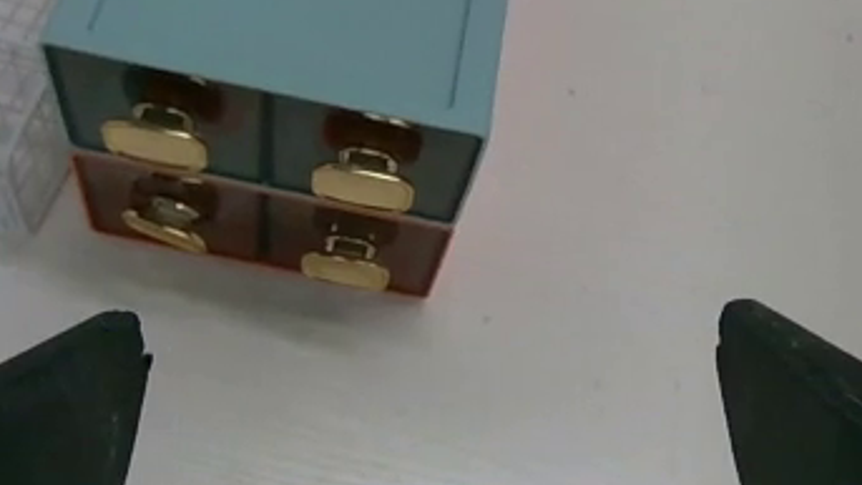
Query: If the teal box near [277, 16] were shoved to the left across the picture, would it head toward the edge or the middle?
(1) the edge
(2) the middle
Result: (1)
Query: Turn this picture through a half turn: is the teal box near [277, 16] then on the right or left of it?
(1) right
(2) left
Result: (1)
